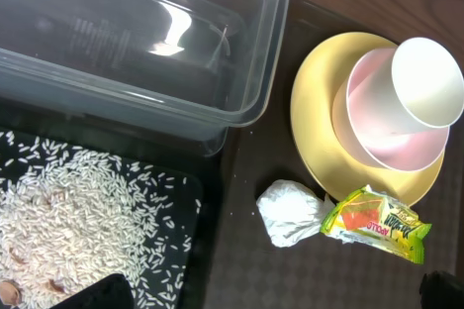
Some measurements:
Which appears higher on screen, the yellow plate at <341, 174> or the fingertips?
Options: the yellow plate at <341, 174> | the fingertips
the yellow plate at <341, 174>

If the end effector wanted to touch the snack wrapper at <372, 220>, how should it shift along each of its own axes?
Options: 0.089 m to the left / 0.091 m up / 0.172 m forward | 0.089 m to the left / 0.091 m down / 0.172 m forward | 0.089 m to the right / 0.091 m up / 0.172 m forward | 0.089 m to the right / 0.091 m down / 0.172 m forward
0.089 m to the right / 0.091 m down / 0.172 m forward

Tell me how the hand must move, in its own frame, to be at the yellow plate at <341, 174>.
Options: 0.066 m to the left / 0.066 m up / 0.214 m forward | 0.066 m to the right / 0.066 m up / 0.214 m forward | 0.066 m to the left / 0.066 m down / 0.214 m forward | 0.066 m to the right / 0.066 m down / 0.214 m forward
0.066 m to the right / 0.066 m down / 0.214 m forward

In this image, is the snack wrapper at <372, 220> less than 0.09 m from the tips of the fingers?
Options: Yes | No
No

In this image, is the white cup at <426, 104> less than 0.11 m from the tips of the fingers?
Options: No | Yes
No

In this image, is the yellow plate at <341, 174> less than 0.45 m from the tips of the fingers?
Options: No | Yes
Yes

